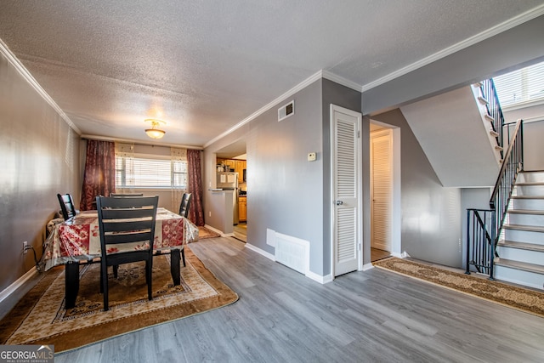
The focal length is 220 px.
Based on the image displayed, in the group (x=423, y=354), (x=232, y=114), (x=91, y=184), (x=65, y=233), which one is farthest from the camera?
(x=91, y=184)

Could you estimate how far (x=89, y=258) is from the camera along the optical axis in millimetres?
2129

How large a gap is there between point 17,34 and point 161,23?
54.1 inches

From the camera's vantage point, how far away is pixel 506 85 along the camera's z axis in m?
4.80

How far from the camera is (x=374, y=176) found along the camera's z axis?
14.2ft

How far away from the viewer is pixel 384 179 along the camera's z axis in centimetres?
412

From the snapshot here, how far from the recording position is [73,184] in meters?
4.98

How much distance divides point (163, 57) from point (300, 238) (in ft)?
8.77

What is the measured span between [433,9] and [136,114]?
4425 mm

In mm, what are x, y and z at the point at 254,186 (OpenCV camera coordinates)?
(-332, 97, 4203)

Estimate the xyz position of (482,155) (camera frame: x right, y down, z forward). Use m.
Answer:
(3.44, -0.43, 3.61)

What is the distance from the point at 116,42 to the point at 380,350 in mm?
3403

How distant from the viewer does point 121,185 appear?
593 centimetres

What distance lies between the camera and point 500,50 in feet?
6.34

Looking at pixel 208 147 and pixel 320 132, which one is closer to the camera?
pixel 320 132

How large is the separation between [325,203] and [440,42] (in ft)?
6.41

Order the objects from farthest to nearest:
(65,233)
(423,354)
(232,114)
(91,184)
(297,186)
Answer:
(91,184)
(232,114)
(297,186)
(65,233)
(423,354)

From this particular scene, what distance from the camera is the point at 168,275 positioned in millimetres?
2875

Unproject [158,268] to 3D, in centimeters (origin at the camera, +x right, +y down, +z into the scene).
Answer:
(-163, 124, 317)

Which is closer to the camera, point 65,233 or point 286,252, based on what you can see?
point 65,233

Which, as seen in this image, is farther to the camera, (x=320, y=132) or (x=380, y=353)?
(x=320, y=132)

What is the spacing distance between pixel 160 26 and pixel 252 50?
83 centimetres

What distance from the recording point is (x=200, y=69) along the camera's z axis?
2.58 m
